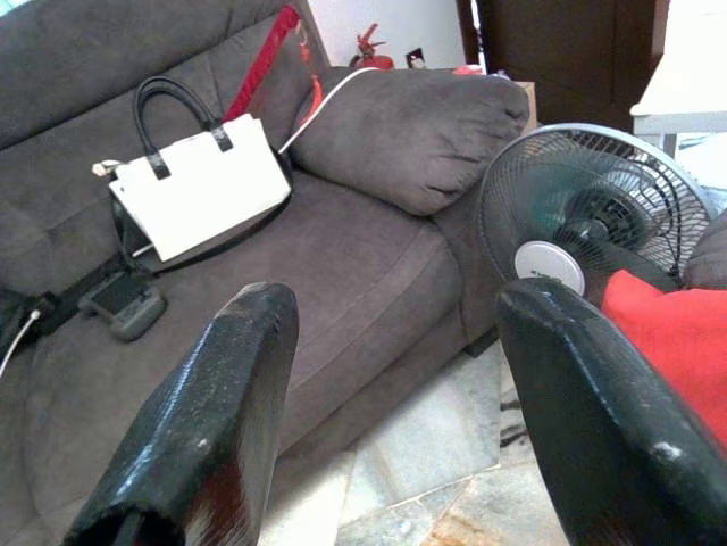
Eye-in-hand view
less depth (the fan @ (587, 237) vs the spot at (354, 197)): The fan @ (587, 237)
